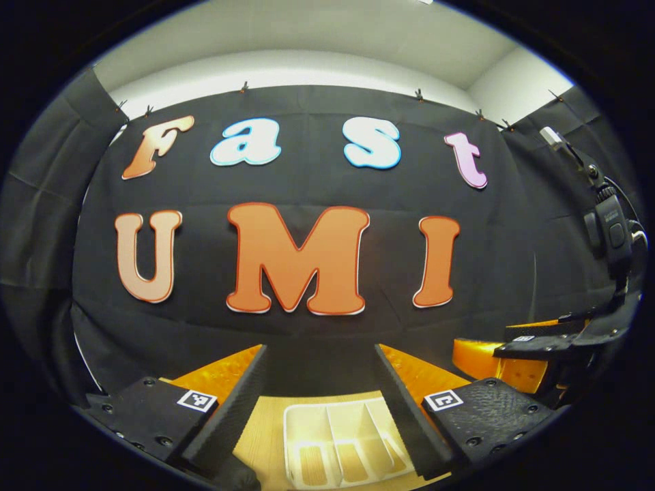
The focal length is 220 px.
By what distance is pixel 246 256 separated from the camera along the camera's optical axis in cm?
52.8

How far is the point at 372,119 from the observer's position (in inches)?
24.40

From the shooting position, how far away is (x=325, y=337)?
0.55m

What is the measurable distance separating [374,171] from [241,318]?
0.60 meters

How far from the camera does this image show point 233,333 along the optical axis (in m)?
0.52

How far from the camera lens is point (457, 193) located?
2.080ft

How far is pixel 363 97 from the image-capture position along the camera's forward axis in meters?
0.63

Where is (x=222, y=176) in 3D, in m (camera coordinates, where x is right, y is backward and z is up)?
(-0.299, -0.547, 0.226)

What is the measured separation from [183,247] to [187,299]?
0.548ft

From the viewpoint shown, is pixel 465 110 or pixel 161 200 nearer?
pixel 161 200

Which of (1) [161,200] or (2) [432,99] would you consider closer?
(1) [161,200]

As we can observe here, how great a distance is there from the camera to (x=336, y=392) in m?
0.56

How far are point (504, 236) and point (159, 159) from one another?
4.306 ft

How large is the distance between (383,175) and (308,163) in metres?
0.23

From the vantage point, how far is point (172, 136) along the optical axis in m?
0.54

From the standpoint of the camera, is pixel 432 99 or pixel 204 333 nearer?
pixel 204 333

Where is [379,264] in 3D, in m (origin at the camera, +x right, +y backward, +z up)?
(0.138, -0.569, -0.057)

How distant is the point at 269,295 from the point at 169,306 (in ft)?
1.06

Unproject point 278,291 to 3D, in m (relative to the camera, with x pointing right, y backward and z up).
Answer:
(-0.125, -0.531, -0.133)

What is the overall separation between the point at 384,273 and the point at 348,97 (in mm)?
698

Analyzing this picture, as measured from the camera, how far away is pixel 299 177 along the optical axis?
0.58 meters
